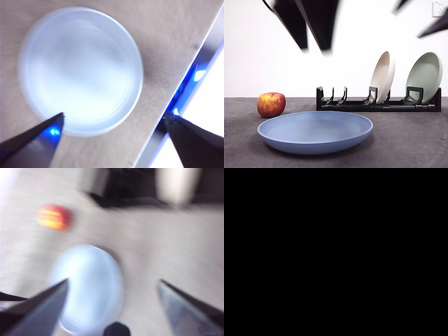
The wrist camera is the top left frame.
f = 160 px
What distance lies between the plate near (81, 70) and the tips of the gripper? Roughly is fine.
approx 159 mm
